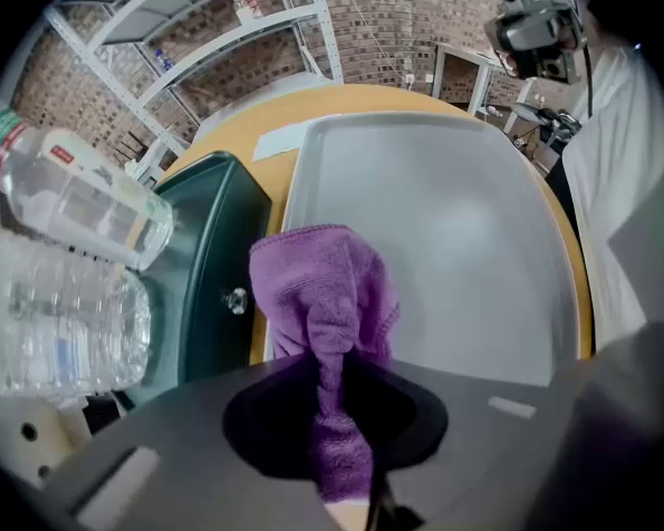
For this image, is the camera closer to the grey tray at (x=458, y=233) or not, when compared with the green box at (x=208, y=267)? no
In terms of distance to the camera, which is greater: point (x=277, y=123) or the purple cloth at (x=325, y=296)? It's point (x=277, y=123).
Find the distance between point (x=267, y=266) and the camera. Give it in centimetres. It's about 9.9 centimetres away.
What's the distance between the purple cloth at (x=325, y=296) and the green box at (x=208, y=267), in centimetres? Straight line: 8.3 centimetres.
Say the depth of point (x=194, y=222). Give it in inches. Roughly 4.1 inches from the viewpoint.
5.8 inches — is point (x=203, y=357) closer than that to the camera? yes
